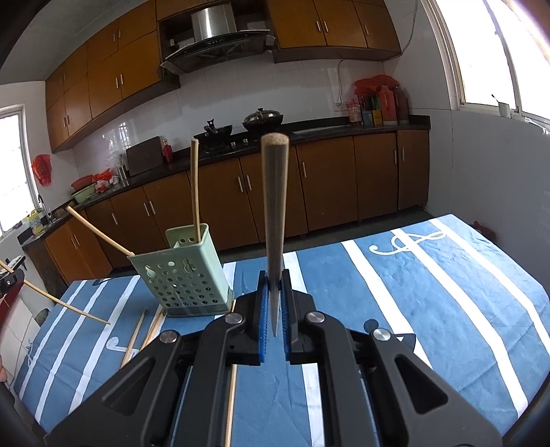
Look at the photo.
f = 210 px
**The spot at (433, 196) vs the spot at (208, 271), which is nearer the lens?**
spot at (208, 271)

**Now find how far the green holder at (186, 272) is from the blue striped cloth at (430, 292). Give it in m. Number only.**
0.387

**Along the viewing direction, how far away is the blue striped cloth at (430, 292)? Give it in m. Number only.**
0.267

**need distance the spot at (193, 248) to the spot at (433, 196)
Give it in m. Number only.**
1.934

